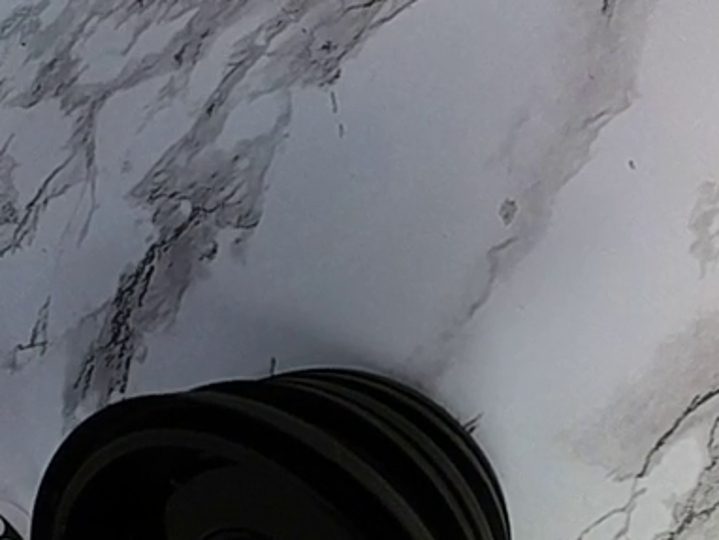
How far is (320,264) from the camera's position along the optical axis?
173 millimetres

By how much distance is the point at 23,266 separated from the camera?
0.686 feet

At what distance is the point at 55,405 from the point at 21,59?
0.418 feet

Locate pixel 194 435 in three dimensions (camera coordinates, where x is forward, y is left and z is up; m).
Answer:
(0.092, 0.025, -0.025)

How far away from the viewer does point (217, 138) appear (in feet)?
0.599

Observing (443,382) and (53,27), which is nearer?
(443,382)

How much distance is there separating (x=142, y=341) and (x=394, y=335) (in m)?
0.082

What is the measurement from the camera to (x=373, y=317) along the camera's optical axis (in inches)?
6.63

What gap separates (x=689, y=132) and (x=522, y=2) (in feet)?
0.182

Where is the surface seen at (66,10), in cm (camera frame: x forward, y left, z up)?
(20.3, 10.8, 9.4)

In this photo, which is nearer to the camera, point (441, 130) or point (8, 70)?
point (441, 130)

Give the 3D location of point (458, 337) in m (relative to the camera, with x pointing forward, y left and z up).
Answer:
(0.162, -0.025, -0.017)

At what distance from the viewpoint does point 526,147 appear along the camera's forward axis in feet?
0.510

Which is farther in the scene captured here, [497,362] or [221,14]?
[221,14]

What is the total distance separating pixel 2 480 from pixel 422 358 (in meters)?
0.179

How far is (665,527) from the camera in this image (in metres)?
0.145

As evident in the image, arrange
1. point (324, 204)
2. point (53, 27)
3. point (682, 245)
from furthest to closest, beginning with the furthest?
point (53, 27), point (324, 204), point (682, 245)

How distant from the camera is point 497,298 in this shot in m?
0.158

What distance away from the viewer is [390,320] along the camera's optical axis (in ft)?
0.548

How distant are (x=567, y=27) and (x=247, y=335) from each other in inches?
4.80

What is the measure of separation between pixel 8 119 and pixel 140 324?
9.9 centimetres

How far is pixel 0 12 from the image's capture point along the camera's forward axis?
215mm

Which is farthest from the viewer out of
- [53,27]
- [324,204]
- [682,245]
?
[53,27]
